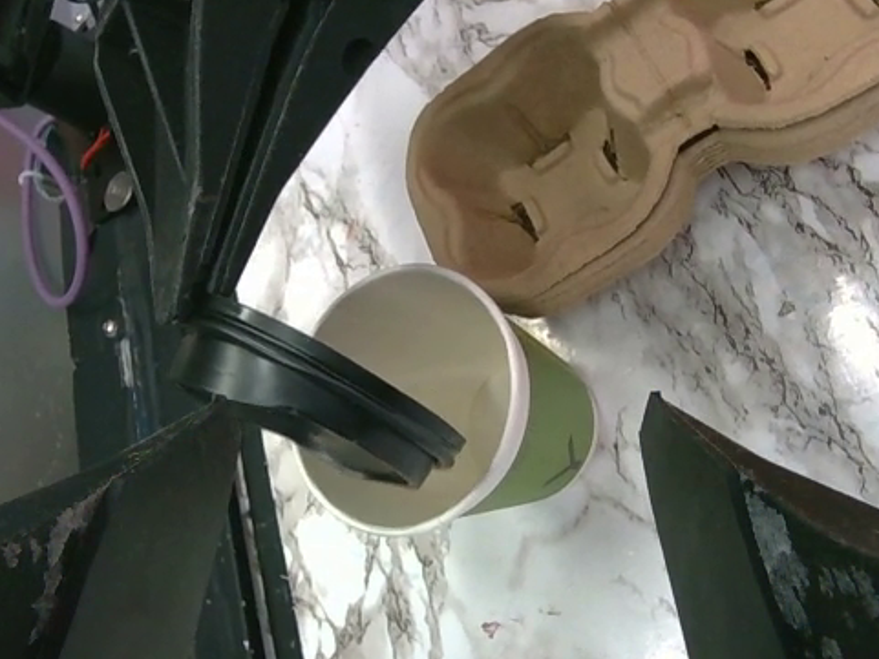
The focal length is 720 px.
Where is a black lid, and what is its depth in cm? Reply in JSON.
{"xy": [291, 386], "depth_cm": 16.6}
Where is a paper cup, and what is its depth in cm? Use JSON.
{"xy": [417, 325], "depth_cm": 24.8}
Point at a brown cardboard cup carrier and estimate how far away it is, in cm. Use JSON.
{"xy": [783, 17], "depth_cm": 27.6}
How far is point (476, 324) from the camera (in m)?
0.240
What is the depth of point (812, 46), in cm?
26.8
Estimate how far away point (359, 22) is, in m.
0.162
